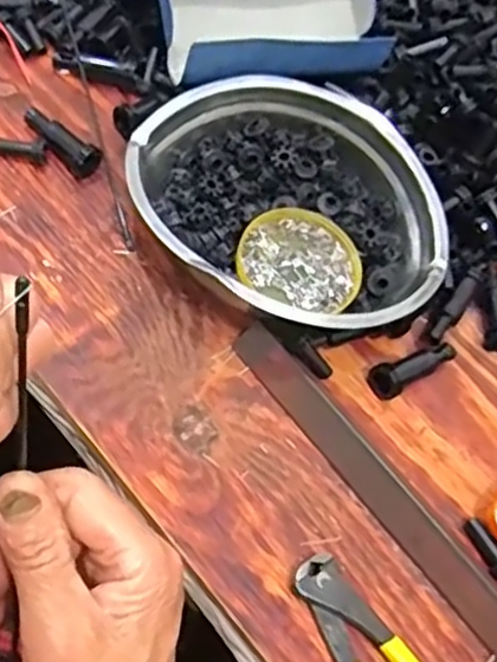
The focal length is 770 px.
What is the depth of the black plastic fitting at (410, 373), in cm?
52.2
